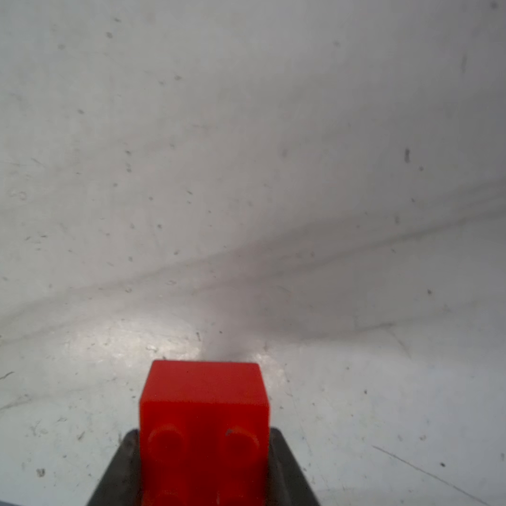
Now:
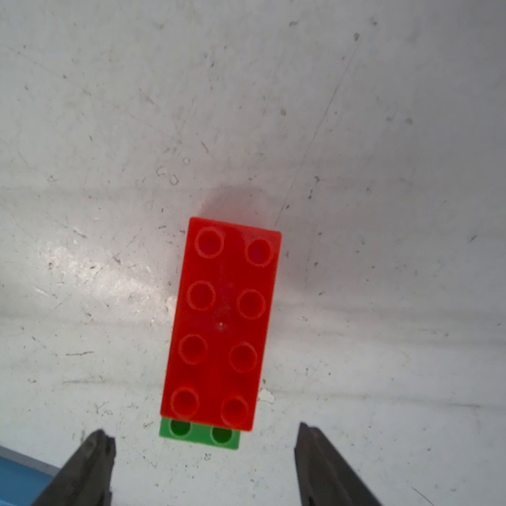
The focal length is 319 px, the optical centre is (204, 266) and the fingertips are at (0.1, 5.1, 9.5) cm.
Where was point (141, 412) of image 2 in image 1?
[71, 424]
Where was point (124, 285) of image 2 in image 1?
[18, 299]
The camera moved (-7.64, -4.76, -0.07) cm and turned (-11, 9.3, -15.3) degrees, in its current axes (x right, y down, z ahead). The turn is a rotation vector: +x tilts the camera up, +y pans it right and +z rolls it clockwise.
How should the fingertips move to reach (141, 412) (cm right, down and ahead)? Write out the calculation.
In image 1: (71, 424)
Lens distortion: small
Without the rotation = (71, 424) rotated by (11, -9.3, 15.3) degrees = (-14, 317)
Parallax in x = -14 - 141 = -155 px
Pixels from centre = -14 - 204 = -218 px
Depth = (focal length * move right - pixels from centre * move ahead) / parallax = (319 * (-7.64) - (-218) * (-0.07)) / (-155) = (-2437.16 - 15.26) / (-155) = -2452.42 / (-155) = 15.8 cm
Right of the camera ~ -3.1 cm
Down from the camera ~ 6.8 cm
Offset = (right, down, depth) - fingertips = (-3.1, 6.8, 15.8) - (0.1, 5.1, 9.5) = (-3.2, 1.7, 6.3) cm
Would the fingertips close on that exact spot? no
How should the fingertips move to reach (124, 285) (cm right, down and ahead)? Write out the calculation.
In image 1: (18, 299)
Lens distortion: small
Without the rotation = (18, 299) rotated by (11, -9.3, 15.3) degrees = (-56, 174)
Parallax in x = -56 - 124 = -180 px
Pixels from centre = -56 - 204 = -260 px
Depth = (focal length * move right - pixels from centre * move ahead) / parallax = (319 * (-7.64) - (-260) * (-0.07)) / (-180) = (-2437.16 - 18.2) / (-180) = -2455.36 / (-180) = 13.6 cm
Right of the camera = (x - centre x) * depth / focal length = (124 - 204) * 13.6 / 319 = -3.4 cm
Down from the camera = (y - centre y) * depth / focal length = (285 - 266) * 13.6 / 319 = 0.8 cm
Offset = (right, down, depth) - fingertips = (-3.4, 0.8, 13.6) - (0.1, 5.1, 9.5) = (-3.5, -4.3, 4.1) cm
Would the fingertips close on that exact spot? no
